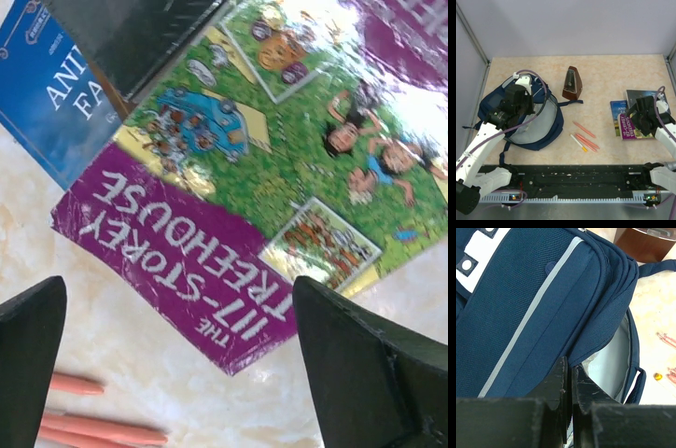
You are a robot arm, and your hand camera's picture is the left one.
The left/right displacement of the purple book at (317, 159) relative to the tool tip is 57 mm to the right.
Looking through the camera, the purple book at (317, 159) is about 169 mm away.
